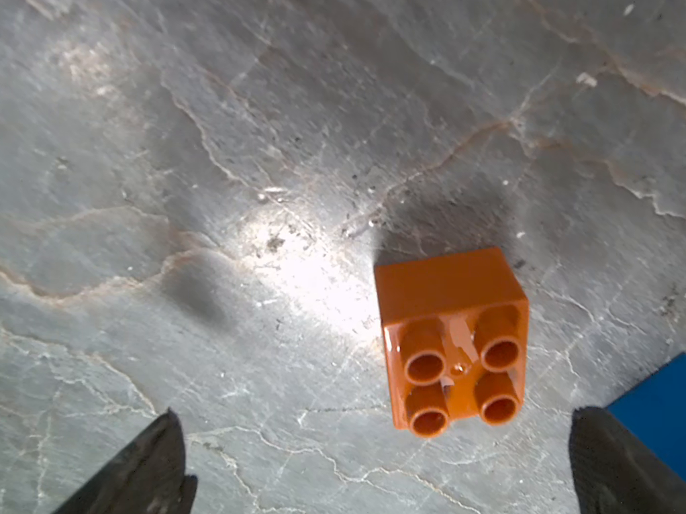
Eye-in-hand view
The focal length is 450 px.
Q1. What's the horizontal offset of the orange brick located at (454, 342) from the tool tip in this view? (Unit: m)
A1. right: 0.015 m

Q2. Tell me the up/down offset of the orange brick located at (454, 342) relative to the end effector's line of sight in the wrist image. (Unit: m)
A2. up: 0.017 m

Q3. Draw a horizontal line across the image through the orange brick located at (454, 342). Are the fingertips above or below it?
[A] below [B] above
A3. A

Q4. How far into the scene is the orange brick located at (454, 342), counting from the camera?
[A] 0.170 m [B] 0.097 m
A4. B

